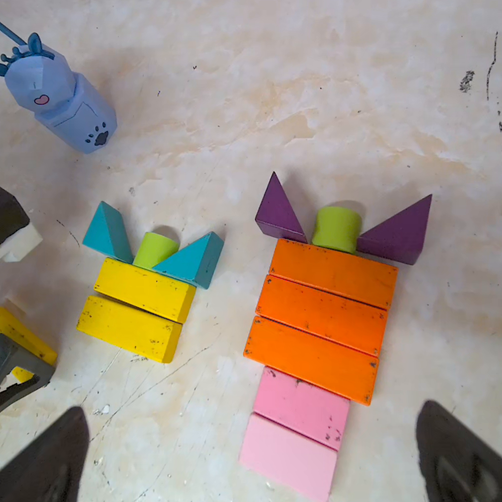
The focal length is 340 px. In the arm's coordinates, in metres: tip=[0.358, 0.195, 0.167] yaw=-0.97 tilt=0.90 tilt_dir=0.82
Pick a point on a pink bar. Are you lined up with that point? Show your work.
Pink bar: at (301, 406)
Where the gripper would land, going straight down: (303, 411)
Offset right in the image ≈ -0.001 m
Offset up in the image ≈ 0.003 m
Image right, in the arm's axes = (cos(yaw), sin(yaw)) = (cos(-0.97), sin(-0.97)) = (0.565, -0.825)
Image up, in the arm's axes = (-sin(yaw), cos(yaw)) = (0.825, 0.565)
Move = offset right · image right + offset up · image up = -0.001 · (0.565, -0.825) + 0.003 · (0.825, 0.565) = (0.002, 0.003) m
Goal = tip + move = (0.358, 0.195) + (0.002, 0.003) = (0.360, 0.198) m
Length of the move = √(0.002² + 0.003²) = 0.004 m
Lined up (within 0.02 m)? 0.004 < 0.02, so yes
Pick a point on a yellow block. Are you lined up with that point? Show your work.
Yellow block: at (122, 325)
Where the gripper would land, going straight down: (303, 411)
Offset right in the image ≈ -0.145 m
Offset up in the image ≈ 0.058 m
Image right, in the arm's axes = (cos(yaw), sin(yaw)) = (cos(-0.97), sin(-0.97)) = (0.565, -0.825)
Image up, in the arm's axes = (-sin(yaw), cos(yaw)) = (0.825, 0.565)
Move = offset right · image right + offset up · image up = -0.145 · (0.565, -0.825) + 0.058 · (0.825, 0.565) = (-0.034, 0.152) m
Goal = tip + move = (0.358, 0.195) + (-0.034, 0.152) = (0.324, 0.347) m
Length of the move = √((-0.034)² + 0.152²) = 0.156 m
Lined up (within 0.02 m)? 0.156 ≥ 0.02, so no
